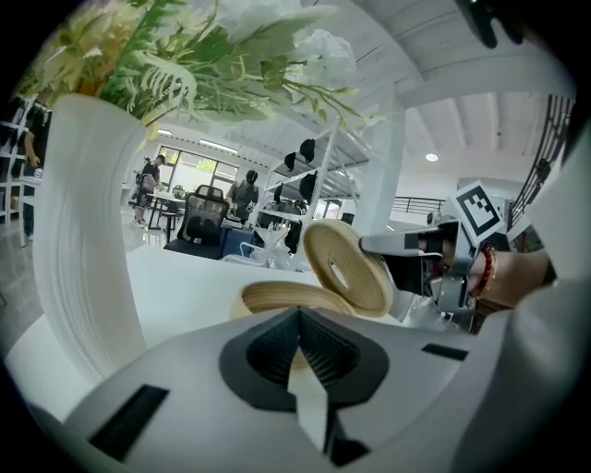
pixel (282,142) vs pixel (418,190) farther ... Pixel (418,190)
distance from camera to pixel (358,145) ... 1.14 m
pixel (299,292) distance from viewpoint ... 0.25 m
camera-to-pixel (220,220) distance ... 1.54 m
